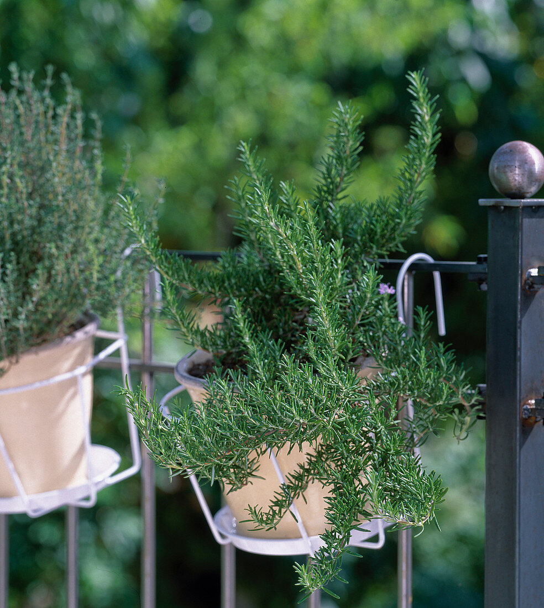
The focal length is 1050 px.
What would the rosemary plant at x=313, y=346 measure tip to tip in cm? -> 42.3
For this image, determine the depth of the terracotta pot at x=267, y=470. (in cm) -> 96.3
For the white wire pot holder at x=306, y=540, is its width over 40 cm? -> no
